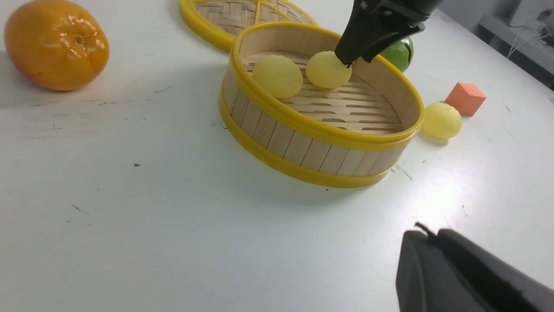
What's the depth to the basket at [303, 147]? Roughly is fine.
~36 centimetres

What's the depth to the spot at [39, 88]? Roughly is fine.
~36 centimetres

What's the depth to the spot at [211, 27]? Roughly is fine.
~52 centimetres

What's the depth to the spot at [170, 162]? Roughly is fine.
~35 centimetres

